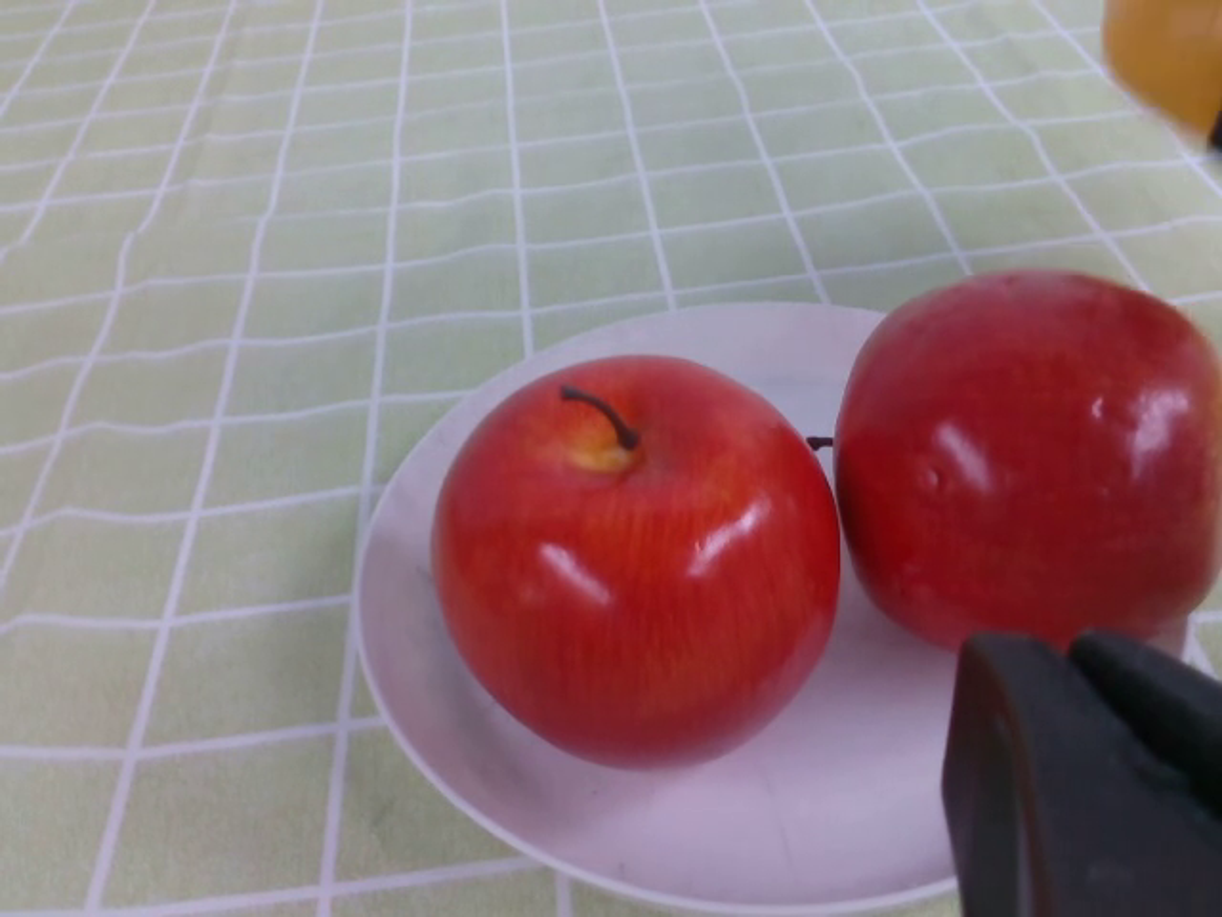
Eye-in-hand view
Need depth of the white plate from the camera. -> 0.236 m.
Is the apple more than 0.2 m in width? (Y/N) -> N.
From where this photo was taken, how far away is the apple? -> 0.199 m.
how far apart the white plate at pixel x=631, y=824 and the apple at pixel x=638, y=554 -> 0.068 m.
